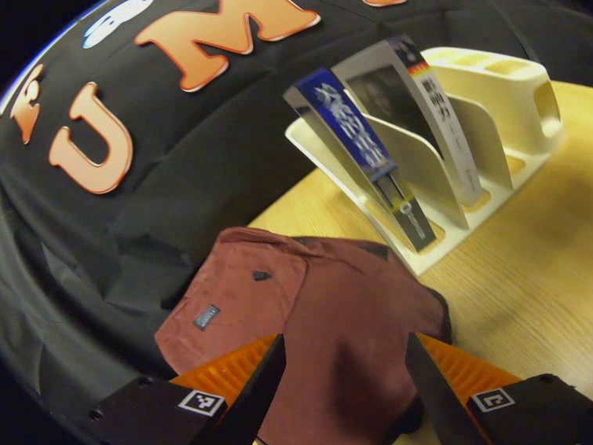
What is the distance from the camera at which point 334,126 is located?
173 mm

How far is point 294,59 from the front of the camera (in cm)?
49.8

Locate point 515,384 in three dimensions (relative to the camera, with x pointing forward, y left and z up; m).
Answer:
(0.048, -0.081, -0.071)

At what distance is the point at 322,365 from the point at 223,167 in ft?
1.835

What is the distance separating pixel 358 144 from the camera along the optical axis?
18.1 centimetres

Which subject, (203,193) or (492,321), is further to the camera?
(203,193)

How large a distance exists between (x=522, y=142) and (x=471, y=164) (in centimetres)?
13.2

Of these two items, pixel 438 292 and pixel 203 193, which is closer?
pixel 438 292

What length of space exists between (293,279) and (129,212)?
56.9 centimetres

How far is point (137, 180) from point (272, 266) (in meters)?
0.492

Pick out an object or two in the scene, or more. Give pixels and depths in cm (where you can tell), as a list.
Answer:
- cream bookshelf [488,106]
- wooden table [566,263]
- blue book [354,145]: 18.2 cm
- grey-white book [418,106]
- maroon schoolbag [307,318]: 24.5 cm

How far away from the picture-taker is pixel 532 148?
215mm

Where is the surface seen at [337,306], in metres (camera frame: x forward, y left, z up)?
(0.239, -0.040, -0.096)

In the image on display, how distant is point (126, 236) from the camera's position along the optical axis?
0.624 meters

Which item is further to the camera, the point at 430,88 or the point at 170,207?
the point at 170,207

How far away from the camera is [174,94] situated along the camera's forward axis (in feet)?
1.546

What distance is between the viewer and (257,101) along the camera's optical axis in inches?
21.36

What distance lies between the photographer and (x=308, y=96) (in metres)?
0.161
